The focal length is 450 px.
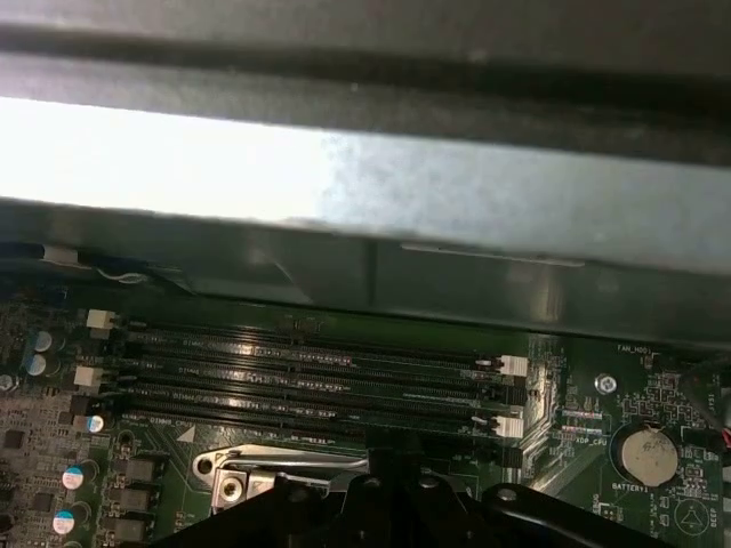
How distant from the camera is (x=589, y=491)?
0.167 meters

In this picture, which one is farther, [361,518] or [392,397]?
[392,397]

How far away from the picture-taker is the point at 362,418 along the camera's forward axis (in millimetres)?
171

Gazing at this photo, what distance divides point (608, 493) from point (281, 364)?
5.20 inches

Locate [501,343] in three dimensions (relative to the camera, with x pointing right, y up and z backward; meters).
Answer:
(0.053, -0.025, -0.175)

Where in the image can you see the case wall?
(344, 194)

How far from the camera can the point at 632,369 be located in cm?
17.4

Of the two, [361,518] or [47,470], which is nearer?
[361,518]

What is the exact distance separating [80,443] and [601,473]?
0.199 metres

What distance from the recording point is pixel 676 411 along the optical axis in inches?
6.74

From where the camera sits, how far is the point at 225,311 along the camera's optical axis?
0.179 m

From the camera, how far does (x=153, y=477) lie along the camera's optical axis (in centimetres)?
16.5

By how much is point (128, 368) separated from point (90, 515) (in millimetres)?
56

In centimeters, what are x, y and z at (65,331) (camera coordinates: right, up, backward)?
(-12.1, -2.1, -18.0)

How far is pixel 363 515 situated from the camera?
9.5cm

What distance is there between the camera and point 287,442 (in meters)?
0.171

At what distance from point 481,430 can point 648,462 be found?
6.1 centimetres
